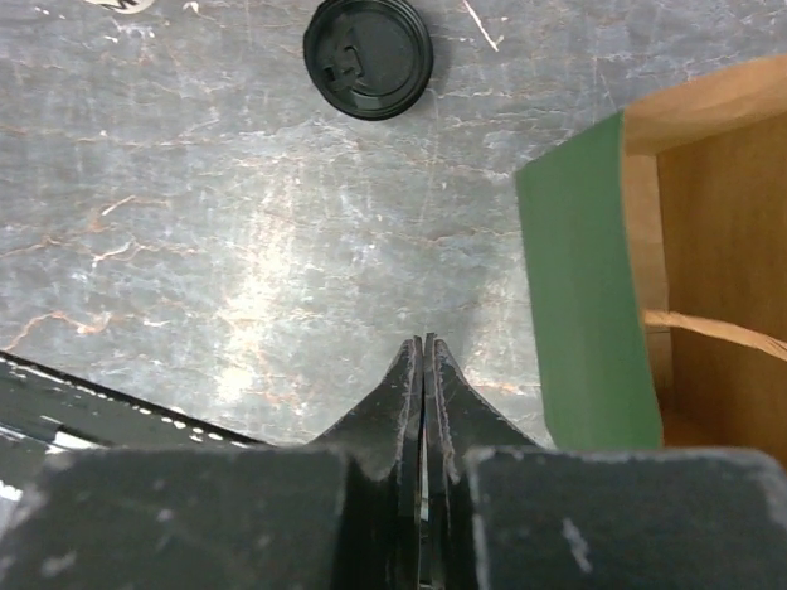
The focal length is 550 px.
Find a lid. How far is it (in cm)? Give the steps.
Pixel: (368, 44)
Edge pixels: (316, 84), (421, 21)
Size in pixels = √((421 − 316)² + (84 − 21)²) = 122 px
Actual size ≈ 8.9 cm
Distance from the camera = focal length × actual size ÷ size in pixels = 550 × 8.9 ÷ 122 = 40.1 cm
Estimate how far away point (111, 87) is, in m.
0.44
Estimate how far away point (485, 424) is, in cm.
8.8
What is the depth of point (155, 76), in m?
0.44
